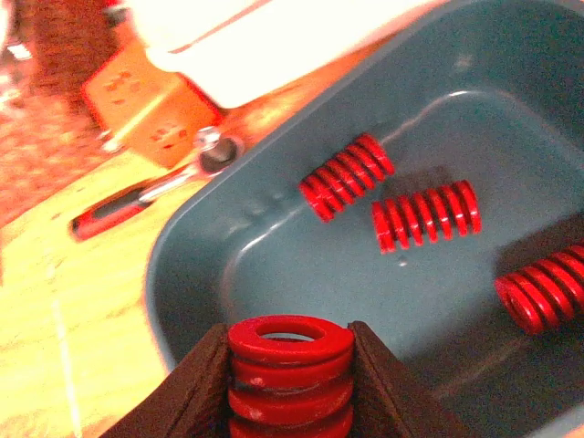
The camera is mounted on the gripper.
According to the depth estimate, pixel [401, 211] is 7.3 in from the camera.
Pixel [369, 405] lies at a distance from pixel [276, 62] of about 8.2 in.
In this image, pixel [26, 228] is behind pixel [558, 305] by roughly 6.0 in.
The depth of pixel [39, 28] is 9.2 in.
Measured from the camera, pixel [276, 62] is 8.9 in away.
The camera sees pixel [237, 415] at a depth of 3.1 in.
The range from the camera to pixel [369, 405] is 2.9 in.
